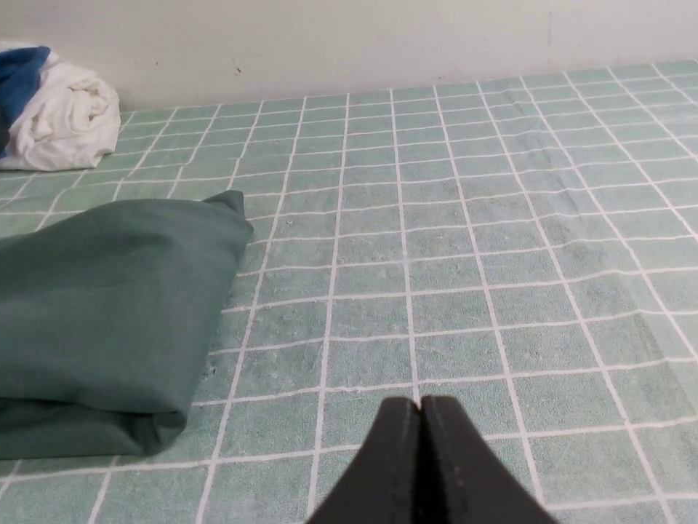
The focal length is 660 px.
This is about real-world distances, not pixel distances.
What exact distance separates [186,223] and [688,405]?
11.73 inches

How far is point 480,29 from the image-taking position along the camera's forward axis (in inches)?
28.14

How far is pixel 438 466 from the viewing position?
0.089 m

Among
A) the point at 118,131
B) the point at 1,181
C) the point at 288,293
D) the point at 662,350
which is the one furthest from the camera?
the point at 118,131

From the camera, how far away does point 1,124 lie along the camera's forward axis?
665mm

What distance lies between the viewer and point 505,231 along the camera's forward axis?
0.460 metres

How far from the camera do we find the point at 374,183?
54.7 centimetres

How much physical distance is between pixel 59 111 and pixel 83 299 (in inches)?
15.92

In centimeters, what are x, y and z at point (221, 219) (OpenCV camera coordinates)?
(-8.4, -2.8, 44.3)

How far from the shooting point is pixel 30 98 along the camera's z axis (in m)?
0.697

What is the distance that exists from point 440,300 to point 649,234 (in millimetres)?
155

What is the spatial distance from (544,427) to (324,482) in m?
0.105

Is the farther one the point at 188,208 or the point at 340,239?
the point at 340,239

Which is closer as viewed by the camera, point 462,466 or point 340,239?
point 462,466

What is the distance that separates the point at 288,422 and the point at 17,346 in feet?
0.439

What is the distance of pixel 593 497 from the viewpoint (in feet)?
0.880

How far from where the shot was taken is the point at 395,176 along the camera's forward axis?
1.827ft

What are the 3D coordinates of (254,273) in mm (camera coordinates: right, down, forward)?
(-63, 8, 451)

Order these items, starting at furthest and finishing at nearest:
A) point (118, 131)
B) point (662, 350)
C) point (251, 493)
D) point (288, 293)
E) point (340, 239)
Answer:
1. point (118, 131)
2. point (340, 239)
3. point (288, 293)
4. point (662, 350)
5. point (251, 493)

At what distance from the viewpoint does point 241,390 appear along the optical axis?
1.161 ft

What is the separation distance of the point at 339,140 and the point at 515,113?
0.582 ft

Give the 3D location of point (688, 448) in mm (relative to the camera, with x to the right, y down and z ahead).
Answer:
(151, 83, 284)

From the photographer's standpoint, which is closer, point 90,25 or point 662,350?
point 662,350
